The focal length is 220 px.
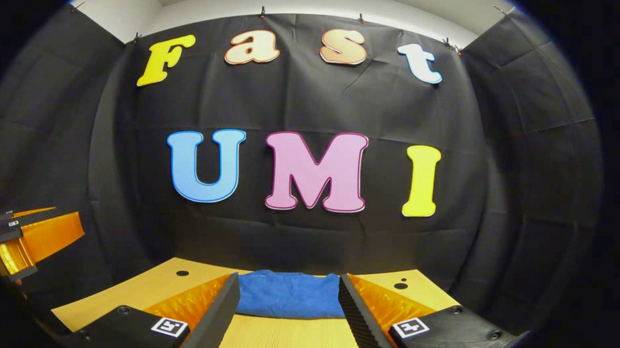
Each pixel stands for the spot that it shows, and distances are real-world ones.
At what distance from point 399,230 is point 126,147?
118.1cm

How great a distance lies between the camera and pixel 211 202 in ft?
2.351

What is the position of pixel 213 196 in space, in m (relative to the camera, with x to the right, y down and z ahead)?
(-0.349, 0.090, 0.708)

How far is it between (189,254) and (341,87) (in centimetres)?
98.2

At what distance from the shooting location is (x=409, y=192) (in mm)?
728

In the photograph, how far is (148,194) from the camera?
69.5cm

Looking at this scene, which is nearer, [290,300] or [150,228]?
[290,300]

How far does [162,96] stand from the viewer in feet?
2.171

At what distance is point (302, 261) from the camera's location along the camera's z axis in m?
0.750

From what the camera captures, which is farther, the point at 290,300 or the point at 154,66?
the point at 154,66

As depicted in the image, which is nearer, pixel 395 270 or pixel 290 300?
pixel 290 300

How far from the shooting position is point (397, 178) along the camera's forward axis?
72.3 cm

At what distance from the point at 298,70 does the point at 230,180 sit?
521 millimetres

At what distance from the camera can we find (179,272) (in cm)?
62.7

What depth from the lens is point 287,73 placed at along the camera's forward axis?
699mm

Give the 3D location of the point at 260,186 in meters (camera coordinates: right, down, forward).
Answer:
(-0.171, 0.048, 0.717)

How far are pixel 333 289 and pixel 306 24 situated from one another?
1185 mm

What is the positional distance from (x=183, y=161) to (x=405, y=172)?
0.823m

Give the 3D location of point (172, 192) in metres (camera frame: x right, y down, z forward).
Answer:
(-0.540, 0.076, 0.702)

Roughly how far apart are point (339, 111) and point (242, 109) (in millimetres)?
344

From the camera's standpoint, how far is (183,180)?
695mm
